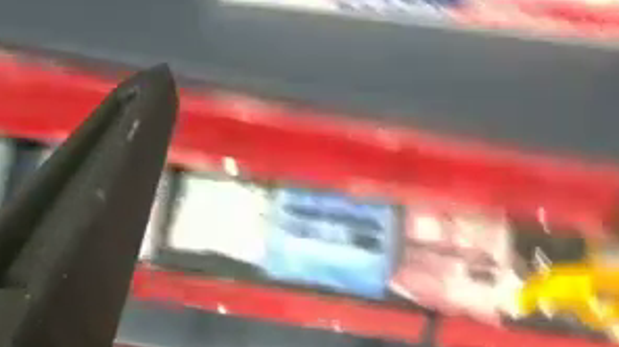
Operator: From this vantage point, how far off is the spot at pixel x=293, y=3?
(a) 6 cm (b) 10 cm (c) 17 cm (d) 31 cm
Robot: (d)
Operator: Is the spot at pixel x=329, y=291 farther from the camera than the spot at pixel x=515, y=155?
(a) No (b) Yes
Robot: (b)
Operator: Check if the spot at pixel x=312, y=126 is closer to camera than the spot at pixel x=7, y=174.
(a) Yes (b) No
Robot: (a)
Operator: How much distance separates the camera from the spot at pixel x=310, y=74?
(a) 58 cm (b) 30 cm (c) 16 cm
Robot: (b)
